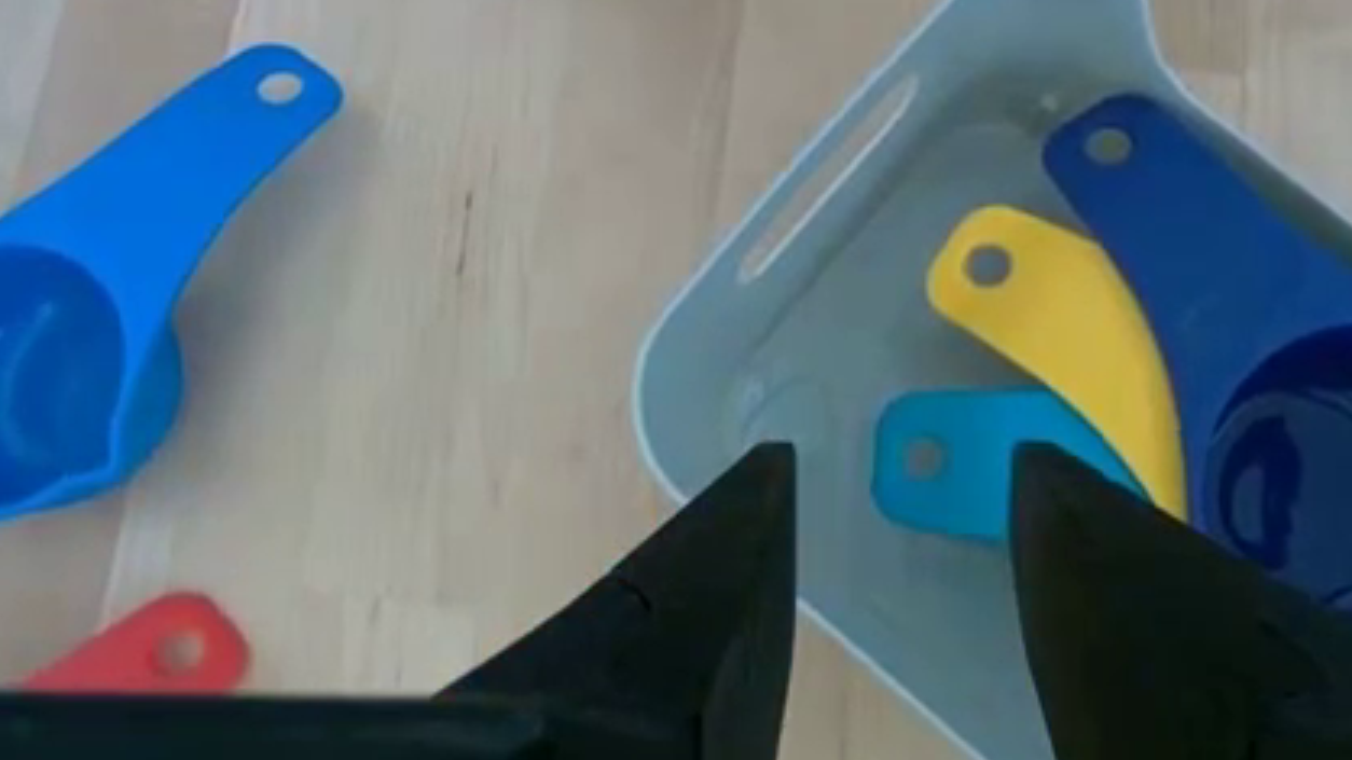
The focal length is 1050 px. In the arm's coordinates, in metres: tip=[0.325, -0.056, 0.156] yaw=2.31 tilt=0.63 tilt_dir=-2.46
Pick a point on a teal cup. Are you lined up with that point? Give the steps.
Teal cup: pixel (955, 467)
Where the gripper would land if lowered straight down: (817, 551)
Offset right in the image ≈ 0.028 m
Offset up in the image ≈ 0.015 m
Image right, in the arm's axes = (cos(yaw), sin(yaw)) = (cos(2.31), sin(2.31)) = (-0.674, 0.739)
Image up, in the arm's axes = (-sin(yaw), cos(yaw)) = (-0.739, -0.674)
Move = offset right · image right + offset up · image up = 0.028 · (-0.674, 0.739) + 0.015 · (-0.739, -0.674) = (-0.030, 0.011) m
Target = tip + move = (0.325, -0.056) + (-0.030, 0.011) = (0.295, -0.045) m
Length of the move = √((-0.030)² + 0.011²) = 0.032 m
Lined up (within 0.02 m)? 0.032 ≥ 0.02, so no
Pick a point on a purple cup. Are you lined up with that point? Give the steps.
Purple cup: pixel (1347, 467)
Where the gripper would land if lowered straight down: (817, 551)
Offset right in the image ≈ 0.118 m
Offset up in the image ≈ 0.017 m
Image right, in the arm's axes = (cos(yaw), sin(yaw)) = (cos(2.31), sin(2.31)) = (-0.674, 0.739)
Image up, in the arm's axes = (-sin(yaw), cos(yaw)) = (-0.739, -0.674)
Move = offset right · image right + offset up · image up = 0.118 · (-0.674, 0.739) + 0.017 · (-0.739, -0.674) = (-0.092, 0.076) m
Target = tip + move = (0.325, -0.056) + (-0.092, 0.076) = (0.233, 0.020) m
Length of the move = √((-0.092)² + 0.076²) = 0.119 m
Lined up (within 0.02 m)? 0.119 ≥ 0.02, so no
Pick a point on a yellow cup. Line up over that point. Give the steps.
Yellow cup: pixel (1072, 337)
Where the gripper would land if lowered straight down: (817, 551)
Offset right in the image ≈ 0.051 m
Offset up in the image ≈ 0.041 m
Image right, in the arm's axes = (cos(yaw), sin(yaw)) = (cos(2.31), sin(2.31)) = (-0.674, 0.739)
Image up, in the arm's axes = (-sin(yaw), cos(yaw)) = (-0.739, -0.674)
Move = offset right · image right + offset up · image up = 0.051 · (-0.674, 0.739) + 0.041 · (-0.739, -0.674) = (-0.065, 0.010) m
Target = tip + move = (0.325, -0.056) + (-0.065, 0.010) = (0.260, -0.046) m
Length of the move = √((-0.065)² + 0.010²) = 0.066 m
Lined up before moving (within 0.02 m)? 0.066 ≥ 0.02, so no
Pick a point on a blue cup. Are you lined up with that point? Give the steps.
Blue cup: pixel (37, 337)
Where the gripper would land if lowered straight down: (817, 551)
Offset right in the image ≈ -0.195 m
Offset up in the image ≈ 0.050 m
Image right, in the arm's axes = (cos(yaw), sin(yaw)) = (cos(2.31), sin(2.31)) = (-0.674, 0.739)
Image up, in the arm's axes = (-sin(yaw), cos(yaw)) = (-0.739, -0.674)
Move = offset right · image right + offset up · image up = -0.195 · (-0.674, 0.739) + 0.050 · (-0.739, -0.674) = (0.094, -0.178) m
Target = tip + move = (0.325, -0.056) + (0.094, -0.178) = (0.419, -0.234) m
Length of the move = √(0.094² + (-0.178)²) = 0.201 m
Lined up (within 0.02 m)? 0.201 ≥ 0.02, so no
